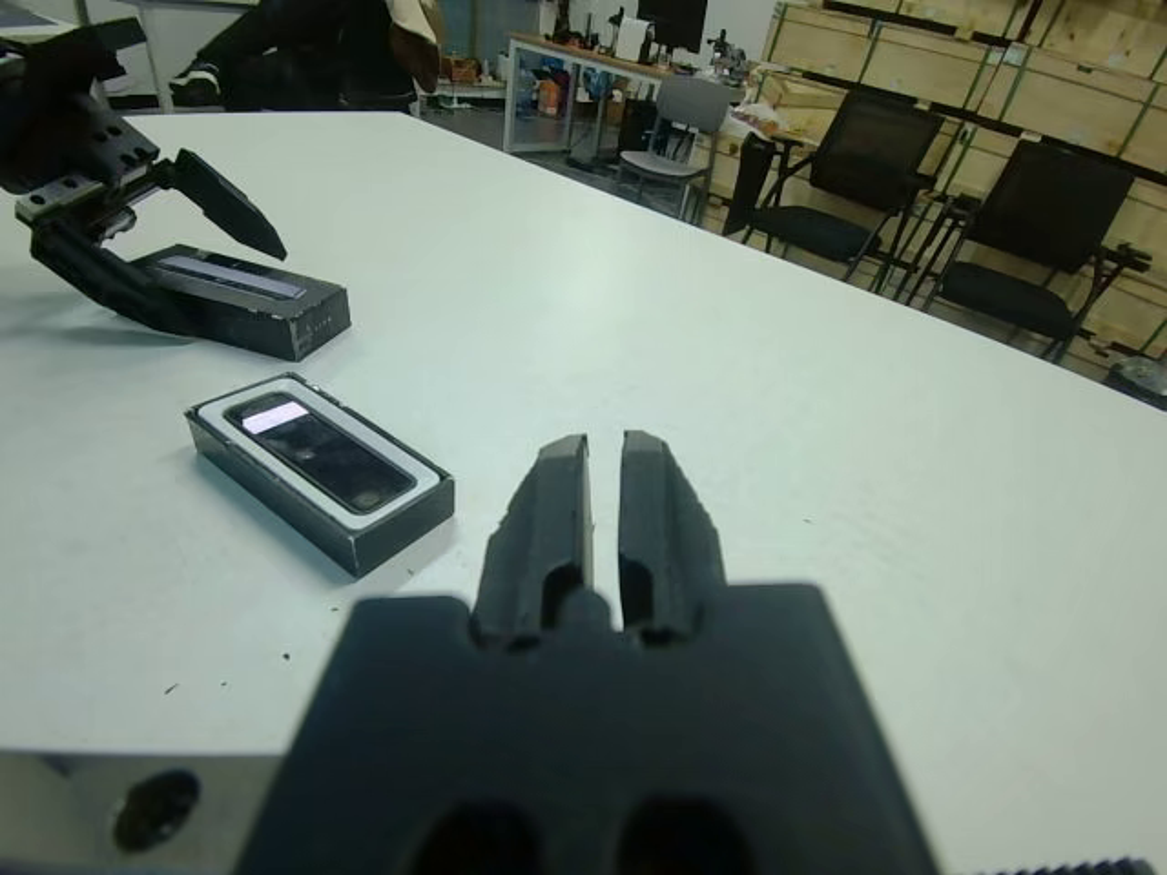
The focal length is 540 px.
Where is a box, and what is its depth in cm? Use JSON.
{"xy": [358, 538], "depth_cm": 19.1}
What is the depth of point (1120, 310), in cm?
212.3
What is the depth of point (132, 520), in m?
0.202
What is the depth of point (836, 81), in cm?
258.3
